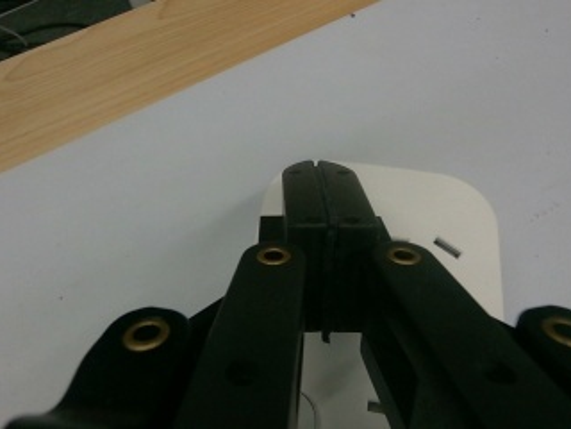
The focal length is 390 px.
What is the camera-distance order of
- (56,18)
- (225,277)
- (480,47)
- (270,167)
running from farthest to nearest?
(56,18) > (480,47) > (270,167) > (225,277)

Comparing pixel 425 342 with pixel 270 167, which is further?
pixel 270 167

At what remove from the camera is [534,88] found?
0.558ft

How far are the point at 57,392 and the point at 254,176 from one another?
100mm

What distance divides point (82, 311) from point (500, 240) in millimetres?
151

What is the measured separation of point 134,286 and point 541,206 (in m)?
0.153

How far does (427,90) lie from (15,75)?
0.222 metres

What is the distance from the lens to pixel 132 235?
0.482 ft

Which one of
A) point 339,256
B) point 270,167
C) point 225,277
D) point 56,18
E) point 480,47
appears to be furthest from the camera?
point 56,18

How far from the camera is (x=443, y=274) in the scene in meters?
0.068

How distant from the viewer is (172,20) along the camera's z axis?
231 millimetres

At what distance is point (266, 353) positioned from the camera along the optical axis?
0.166 feet

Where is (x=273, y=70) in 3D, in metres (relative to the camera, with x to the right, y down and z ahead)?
(-0.005, -0.068, 0.183)

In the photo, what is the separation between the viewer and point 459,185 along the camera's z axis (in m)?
0.115

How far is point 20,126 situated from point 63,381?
14.0 cm

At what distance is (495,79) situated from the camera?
0.174 meters

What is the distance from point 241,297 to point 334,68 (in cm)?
14.9

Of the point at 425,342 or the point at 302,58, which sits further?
the point at 302,58

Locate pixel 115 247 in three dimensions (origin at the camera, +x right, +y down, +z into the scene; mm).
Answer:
(-64, 12, 145)

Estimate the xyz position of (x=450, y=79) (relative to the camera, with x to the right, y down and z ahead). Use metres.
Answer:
(0.075, -0.061, 0.175)

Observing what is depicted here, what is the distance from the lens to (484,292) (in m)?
0.100

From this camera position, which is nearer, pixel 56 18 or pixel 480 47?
pixel 480 47

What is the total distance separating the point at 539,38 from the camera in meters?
0.184
